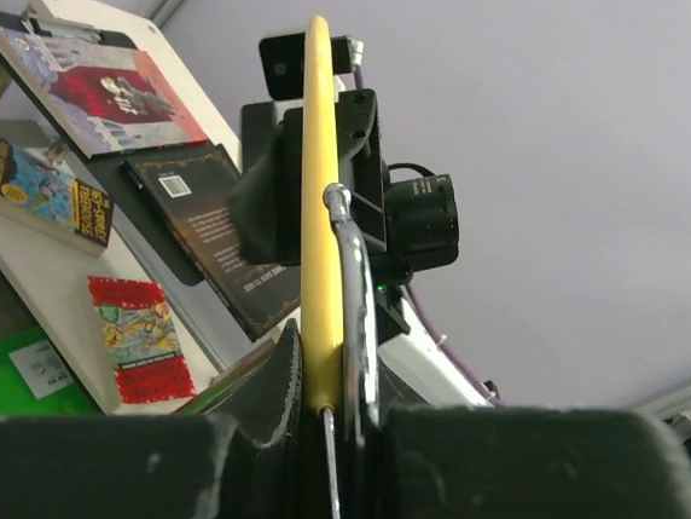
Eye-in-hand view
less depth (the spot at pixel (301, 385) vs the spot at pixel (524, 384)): the spot at pixel (301, 385)
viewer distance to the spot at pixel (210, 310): 92.7 centimetres
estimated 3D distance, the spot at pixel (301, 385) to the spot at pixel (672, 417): 87.4 centimetres
